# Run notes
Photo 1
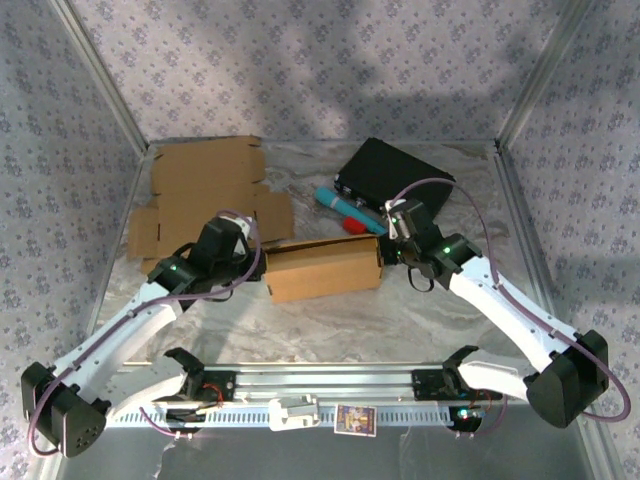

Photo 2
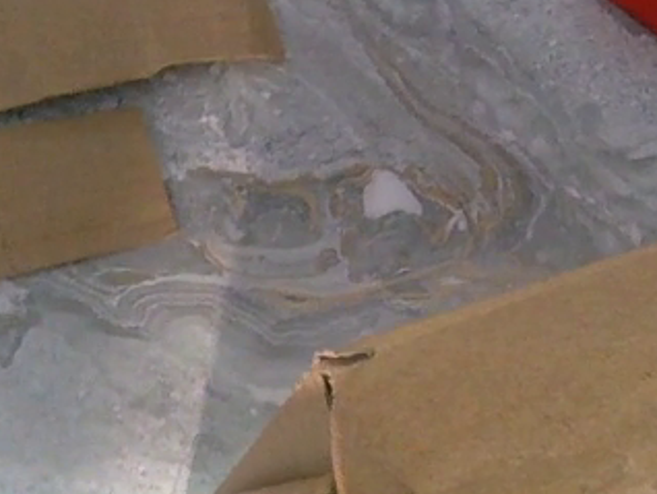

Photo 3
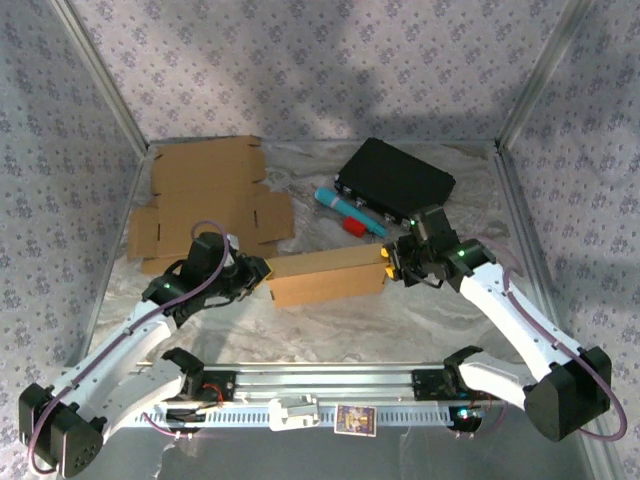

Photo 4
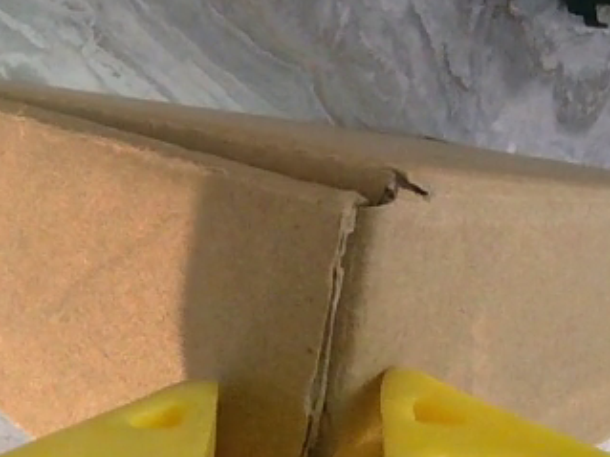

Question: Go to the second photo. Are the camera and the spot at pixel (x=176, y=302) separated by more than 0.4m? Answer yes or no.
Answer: No.

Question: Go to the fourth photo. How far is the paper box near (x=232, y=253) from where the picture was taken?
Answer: 0.095m from the camera.

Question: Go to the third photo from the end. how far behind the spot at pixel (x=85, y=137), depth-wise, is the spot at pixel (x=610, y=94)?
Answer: 0.071m.

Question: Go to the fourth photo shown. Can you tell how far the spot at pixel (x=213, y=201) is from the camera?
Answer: I'd estimate 0.096m.

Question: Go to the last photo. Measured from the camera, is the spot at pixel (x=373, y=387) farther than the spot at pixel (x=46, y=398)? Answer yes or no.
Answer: No.

